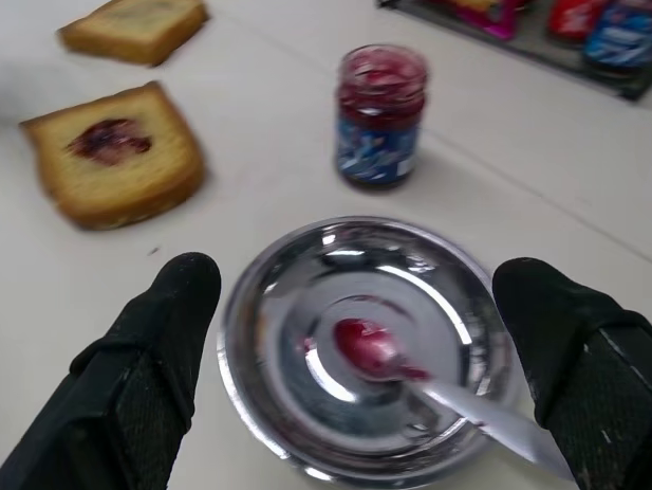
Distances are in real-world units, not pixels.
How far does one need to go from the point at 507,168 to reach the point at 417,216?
3.55 inches

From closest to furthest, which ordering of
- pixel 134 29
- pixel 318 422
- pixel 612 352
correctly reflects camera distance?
1. pixel 612 352
2. pixel 318 422
3. pixel 134 29

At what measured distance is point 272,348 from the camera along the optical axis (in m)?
0.206

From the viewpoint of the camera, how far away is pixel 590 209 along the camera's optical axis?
284 mm

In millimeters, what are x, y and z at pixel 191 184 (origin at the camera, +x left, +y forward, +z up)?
(92, 281, 41)

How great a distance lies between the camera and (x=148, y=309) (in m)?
0.074

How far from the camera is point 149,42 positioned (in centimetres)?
39.6

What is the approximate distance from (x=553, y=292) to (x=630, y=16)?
1.322ft

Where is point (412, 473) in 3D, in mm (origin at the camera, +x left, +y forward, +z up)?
(-35, 167, -93)

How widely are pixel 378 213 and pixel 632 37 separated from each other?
0.291 m

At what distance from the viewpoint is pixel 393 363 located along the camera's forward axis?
205mm

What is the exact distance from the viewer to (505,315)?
0.094m

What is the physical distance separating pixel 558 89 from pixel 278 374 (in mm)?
361

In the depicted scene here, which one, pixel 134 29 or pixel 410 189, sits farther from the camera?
pixel 134 29

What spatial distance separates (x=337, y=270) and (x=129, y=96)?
0.236m

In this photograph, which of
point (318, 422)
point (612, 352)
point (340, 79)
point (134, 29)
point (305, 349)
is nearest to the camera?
point (612, 352)

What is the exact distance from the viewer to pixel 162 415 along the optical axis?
0.224ft

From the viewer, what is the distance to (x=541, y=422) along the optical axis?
0.265 feet

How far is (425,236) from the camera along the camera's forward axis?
0.237m

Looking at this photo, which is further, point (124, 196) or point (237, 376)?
point (124, 196)

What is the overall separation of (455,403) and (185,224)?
19.1 centimetres

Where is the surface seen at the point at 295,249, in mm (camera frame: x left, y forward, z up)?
(18, 238, -3)
